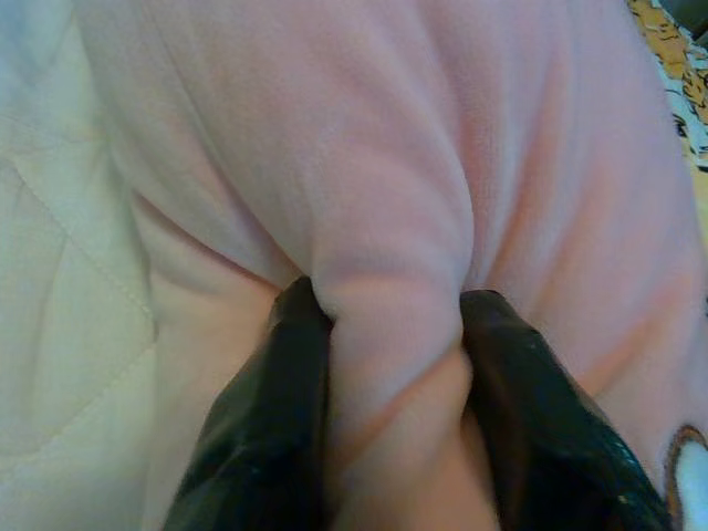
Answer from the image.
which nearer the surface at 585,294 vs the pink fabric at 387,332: pink fabric at 387,332
